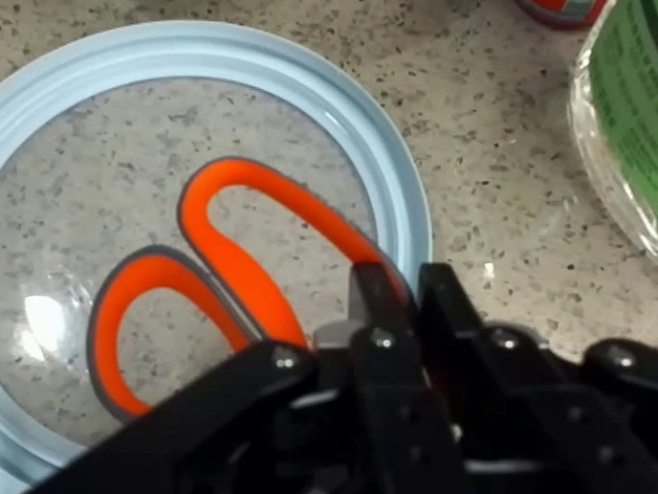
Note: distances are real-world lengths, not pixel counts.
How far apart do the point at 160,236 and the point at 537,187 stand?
146 mm

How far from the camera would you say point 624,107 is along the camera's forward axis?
244 mm

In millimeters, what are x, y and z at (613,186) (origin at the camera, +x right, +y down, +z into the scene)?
(102, -22, 260)

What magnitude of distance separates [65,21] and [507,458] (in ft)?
0.878

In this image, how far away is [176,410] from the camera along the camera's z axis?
0.105 m

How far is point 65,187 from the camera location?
10.51 inches

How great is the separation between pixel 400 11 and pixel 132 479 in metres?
0.260

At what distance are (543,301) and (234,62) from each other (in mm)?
154

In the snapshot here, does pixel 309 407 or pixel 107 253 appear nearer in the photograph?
pixel 309 407

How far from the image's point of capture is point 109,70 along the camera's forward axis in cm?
28.2

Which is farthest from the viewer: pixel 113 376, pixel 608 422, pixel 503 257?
pixel 503 257

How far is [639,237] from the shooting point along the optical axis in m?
0.260

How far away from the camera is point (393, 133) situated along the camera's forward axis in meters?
0.274

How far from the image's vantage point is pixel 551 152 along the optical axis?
28.2cm

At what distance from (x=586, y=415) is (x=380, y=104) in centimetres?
19.5

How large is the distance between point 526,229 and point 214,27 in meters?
0.149

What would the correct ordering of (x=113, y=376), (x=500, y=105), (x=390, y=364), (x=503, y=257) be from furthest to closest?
(x=500, y=105) > (x=503, y=257) > (x=113, y=376) > (x=390, y=364)

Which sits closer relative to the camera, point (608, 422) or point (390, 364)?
point (608, 422)

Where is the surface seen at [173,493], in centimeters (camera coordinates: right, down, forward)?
(-2.0, 3.2, 8.9)

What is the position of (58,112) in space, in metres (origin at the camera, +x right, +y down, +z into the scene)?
(-0.110, -0.055, 0.277)

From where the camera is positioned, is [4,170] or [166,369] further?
[4,170]

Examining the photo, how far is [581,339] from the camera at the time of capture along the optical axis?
0.831ft

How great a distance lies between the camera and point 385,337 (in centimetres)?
13.0
